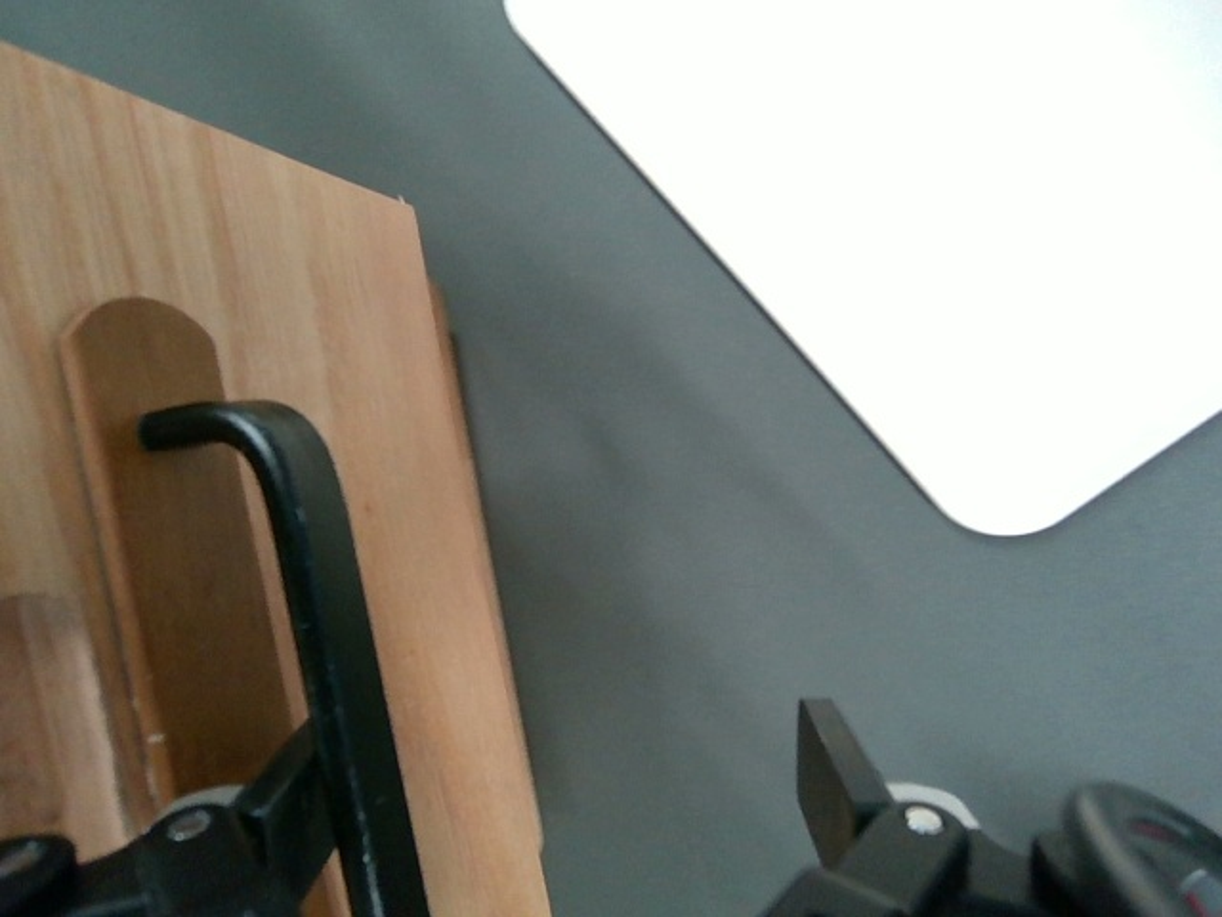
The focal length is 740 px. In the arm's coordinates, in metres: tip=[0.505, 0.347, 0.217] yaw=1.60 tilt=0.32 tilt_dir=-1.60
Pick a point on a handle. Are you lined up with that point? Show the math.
Handle: at (316, 574)
Spot straight below the gripper: (749, 513)
Error right in the image ≈ -0.021 m
Error up in the image ≈ 0.042 m, after correcting for the viewing angle (in raw pixels, the point is below the landing spot)
Image right, in the arm's axes = (cos(yaw), sin(yaw)) = (cos(1.60), sin(1.60)) = (-0.029, 1.000)
Image up, in the arm's axes = (-sin(yaw), cos(yaw)) = (-1.000, -0.029)
Move = error right * image right + error up * image up = -0.021 * (-0.029, 1.000) + 0.042 * (-1.000, -0.029) = (-0.041, -0.022) m
Goal = tip + move = (0.505, 0.347) + (-0.041, -0.022) = (0.464, 0.325) m
Distance to move = sqrt((-0.041)^2 + (-0.022)^2) = 0.047 m
Lined up (within 0.02 m)? 0.047 >= 0.02, so no
